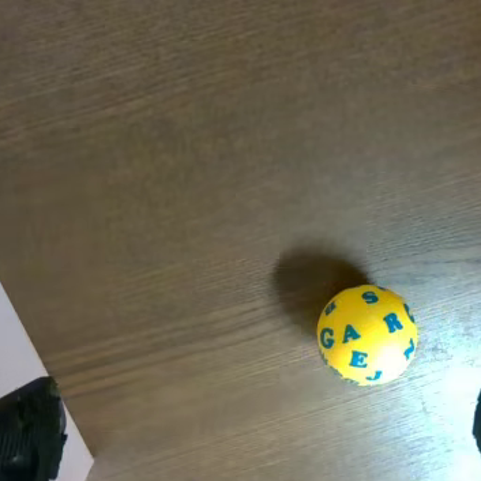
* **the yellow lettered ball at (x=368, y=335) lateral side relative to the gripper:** right
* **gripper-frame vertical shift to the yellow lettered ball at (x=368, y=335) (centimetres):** down 9.1
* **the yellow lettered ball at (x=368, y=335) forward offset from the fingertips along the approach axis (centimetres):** 14.6
